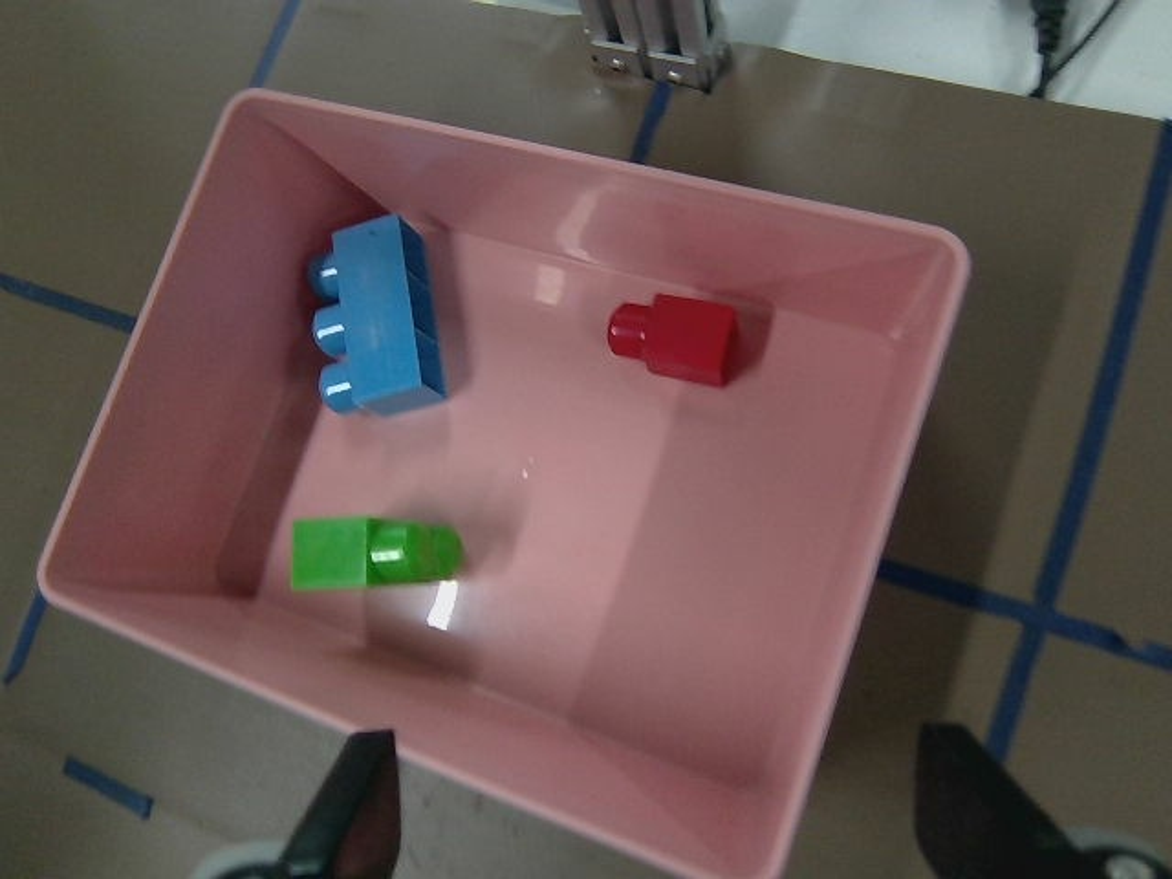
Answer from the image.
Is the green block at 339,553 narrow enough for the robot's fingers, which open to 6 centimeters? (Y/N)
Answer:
Y.
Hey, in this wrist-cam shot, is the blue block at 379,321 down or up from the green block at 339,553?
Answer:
Up.
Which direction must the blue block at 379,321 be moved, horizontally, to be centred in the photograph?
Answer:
Right.
